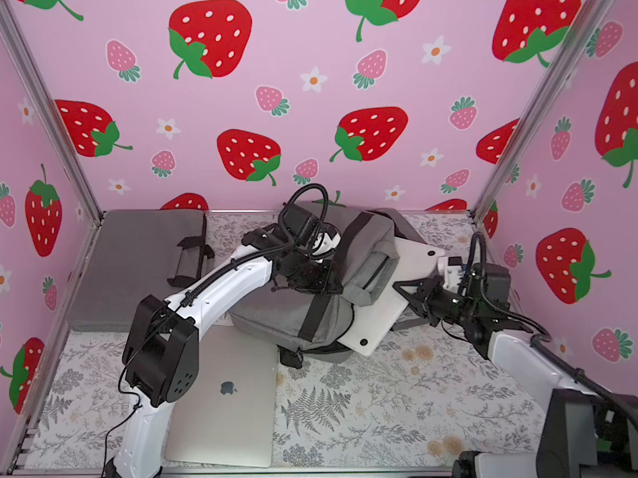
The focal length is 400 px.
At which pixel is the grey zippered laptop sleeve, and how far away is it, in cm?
(129, 252), 108.8 cm
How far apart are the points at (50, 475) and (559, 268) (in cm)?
118.8
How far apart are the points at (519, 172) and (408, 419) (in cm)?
72.8
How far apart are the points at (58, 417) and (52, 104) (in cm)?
73.0
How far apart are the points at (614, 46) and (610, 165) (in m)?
0.234
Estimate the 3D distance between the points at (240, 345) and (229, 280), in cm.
40.3
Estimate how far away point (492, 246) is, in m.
1.220
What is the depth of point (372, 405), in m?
0.874
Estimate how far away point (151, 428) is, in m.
0.584
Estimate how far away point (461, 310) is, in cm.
75.6
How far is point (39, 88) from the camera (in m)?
0.930
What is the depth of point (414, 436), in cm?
83.2
